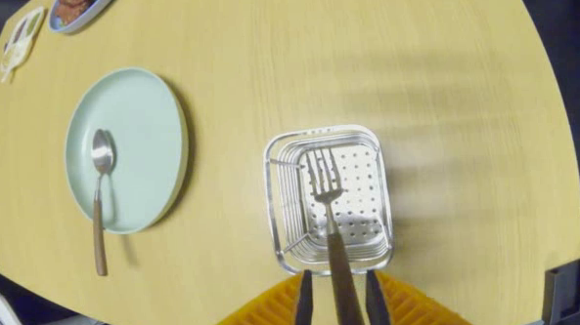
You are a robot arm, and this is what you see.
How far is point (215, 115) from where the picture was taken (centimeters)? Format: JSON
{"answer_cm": 32.5}
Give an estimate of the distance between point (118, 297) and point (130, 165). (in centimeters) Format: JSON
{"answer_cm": 21.1}
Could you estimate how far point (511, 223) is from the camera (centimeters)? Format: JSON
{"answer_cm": 23.7}
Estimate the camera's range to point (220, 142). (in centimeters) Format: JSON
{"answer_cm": 31.9}
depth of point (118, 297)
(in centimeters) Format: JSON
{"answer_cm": 34.2}
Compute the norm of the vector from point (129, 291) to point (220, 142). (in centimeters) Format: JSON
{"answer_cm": 25.9}
